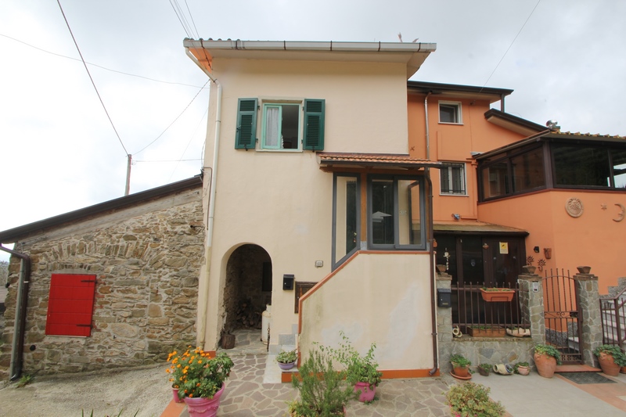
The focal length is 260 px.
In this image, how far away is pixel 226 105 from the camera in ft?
23.0

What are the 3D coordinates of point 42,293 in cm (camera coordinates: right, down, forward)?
(-638, 201, 622)

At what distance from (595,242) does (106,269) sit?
12568 mm

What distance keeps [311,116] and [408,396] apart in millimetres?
6415

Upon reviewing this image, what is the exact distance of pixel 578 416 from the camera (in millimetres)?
4074

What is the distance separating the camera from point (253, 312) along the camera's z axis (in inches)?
323

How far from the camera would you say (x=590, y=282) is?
5.77m

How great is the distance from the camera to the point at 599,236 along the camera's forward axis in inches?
280

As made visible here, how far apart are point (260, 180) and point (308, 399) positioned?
15.5 ft

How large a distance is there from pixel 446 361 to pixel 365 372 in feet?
6.95

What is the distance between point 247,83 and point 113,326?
686cm

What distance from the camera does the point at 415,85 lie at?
9.08 m

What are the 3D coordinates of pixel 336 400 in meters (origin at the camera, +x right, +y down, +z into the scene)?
(0.32, 2.58, 3.55)

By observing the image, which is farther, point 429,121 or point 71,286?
point 429,121

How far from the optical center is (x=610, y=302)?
6.82m

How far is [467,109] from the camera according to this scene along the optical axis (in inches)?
388

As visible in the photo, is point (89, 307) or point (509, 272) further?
point (509, 272)

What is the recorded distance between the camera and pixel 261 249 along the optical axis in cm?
877

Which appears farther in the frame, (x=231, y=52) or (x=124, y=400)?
(x=231, y=52)

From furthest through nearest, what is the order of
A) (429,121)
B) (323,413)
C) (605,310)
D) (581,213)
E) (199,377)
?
(429,121) → (581,213) → (605,310) → (199,377) → (323,413)

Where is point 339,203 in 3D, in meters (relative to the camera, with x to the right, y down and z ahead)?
(0.63, -0.11, 6.30)

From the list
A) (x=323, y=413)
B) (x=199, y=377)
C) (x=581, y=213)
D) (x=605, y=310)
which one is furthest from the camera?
(x=581, y=213)

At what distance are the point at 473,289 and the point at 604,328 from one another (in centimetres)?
369
